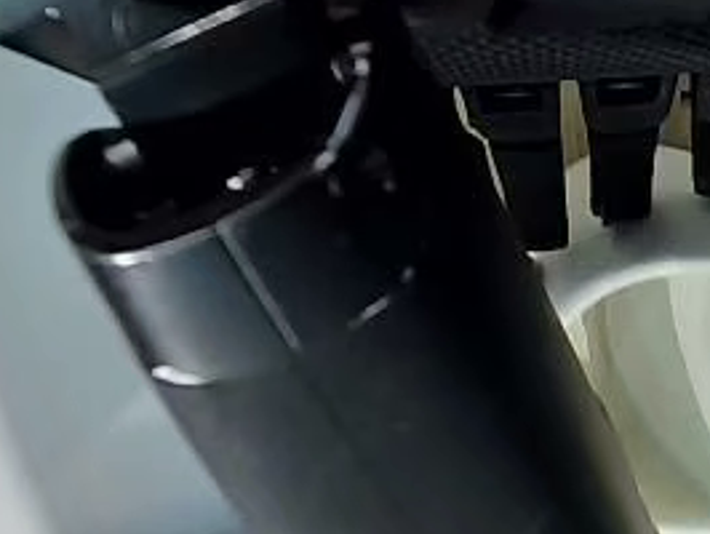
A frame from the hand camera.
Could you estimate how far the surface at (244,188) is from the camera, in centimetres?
Approximately 5.9 cm.
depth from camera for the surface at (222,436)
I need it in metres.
It's about 0.067 m away.
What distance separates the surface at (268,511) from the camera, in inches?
Roughly 2.8 in.
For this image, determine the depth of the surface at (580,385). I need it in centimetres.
7.7 cm, roughly.
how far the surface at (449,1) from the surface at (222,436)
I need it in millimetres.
It comes to 38 mm.
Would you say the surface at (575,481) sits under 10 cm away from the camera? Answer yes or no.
Yes
